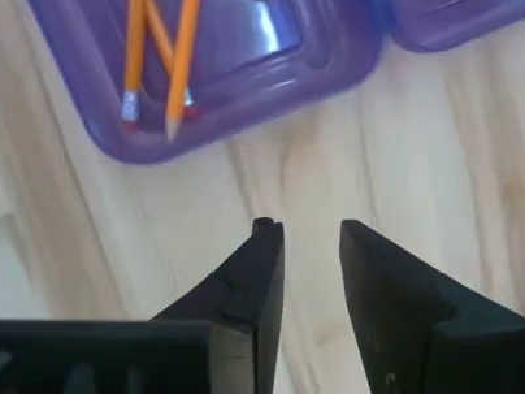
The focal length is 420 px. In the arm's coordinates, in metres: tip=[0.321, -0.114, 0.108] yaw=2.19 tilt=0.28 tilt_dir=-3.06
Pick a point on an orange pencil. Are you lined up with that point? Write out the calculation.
Orange pencil: at (134, 69)
Spot straight below the gripper: (260, 170)
Gap right in the image ≈ -0.062 m
Gap up in the image ≈ 0.052 m
Image right, in the arm's axes = (cos(yaw), sin(yaw)) = (cos(2.19), sin(2.19)) = (-0.580, 0.814)
Image up, in the arm's axes = (-sin(yaw), cos(yaw)) = (-0.814, -0.580)
Move = gap right × image right + gap up × image up = -0.062 × (-0.580, 0.814) + 0.052 × (-0.814, -0.580) = (-0.006, -0.081) m
New position = tip + move = (0.321, -0.114) + (-0.006, -0.081) = (0.315, -0.195) m
Length of the move = √((-0.006)² + (-0.081)²) = 0.081 m
Lined up (within 0.02 m)? 0.081 ≥ 0.02, so no
